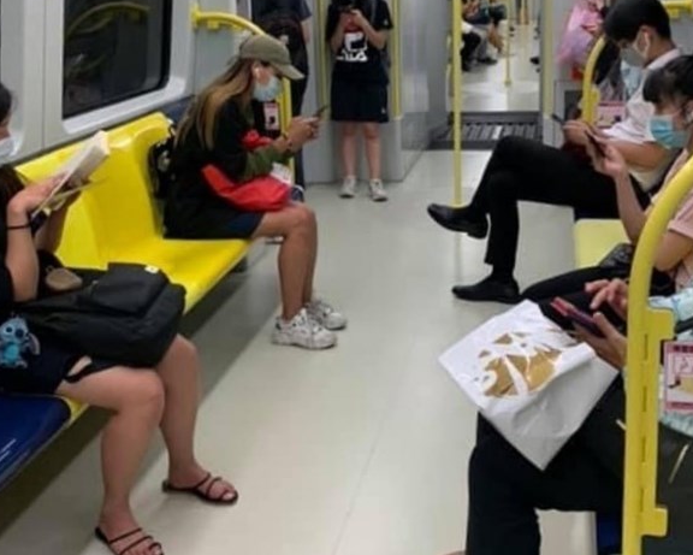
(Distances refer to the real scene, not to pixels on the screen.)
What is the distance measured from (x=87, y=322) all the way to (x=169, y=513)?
729 mm

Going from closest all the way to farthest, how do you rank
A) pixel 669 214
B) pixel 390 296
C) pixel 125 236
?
pixel 669 214
pixel 125 236
pixel 390 296

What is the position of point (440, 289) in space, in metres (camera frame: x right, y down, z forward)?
(0.45, 0.06, 5.66)

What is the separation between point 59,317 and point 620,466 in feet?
4.94

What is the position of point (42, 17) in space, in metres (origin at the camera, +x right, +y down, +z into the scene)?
(-1.03, -0.88, 4.00)

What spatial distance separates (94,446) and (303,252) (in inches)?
53.5

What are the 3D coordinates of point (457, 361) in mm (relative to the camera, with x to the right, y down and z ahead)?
(225, 171, 2378)

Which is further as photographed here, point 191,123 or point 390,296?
point 390,296

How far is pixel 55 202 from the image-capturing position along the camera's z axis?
119 inches

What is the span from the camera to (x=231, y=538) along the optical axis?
3303 mm

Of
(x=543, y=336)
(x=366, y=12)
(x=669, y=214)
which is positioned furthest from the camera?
(x=366, y=12)

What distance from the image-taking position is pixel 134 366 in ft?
10.2

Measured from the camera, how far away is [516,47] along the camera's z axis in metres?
19.0

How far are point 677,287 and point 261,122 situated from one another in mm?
3162

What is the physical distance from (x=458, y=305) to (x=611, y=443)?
3.16 metres

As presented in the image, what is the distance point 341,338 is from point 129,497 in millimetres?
1746

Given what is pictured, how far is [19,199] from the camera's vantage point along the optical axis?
2902mm

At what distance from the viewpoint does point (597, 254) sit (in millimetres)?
4222

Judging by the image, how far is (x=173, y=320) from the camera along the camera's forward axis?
10.4 feet

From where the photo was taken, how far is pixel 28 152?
4057 millimetres

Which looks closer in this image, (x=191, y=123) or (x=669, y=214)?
(x=669, y=214)

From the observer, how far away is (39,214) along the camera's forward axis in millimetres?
3034

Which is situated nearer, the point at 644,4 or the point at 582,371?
the point at 582,371
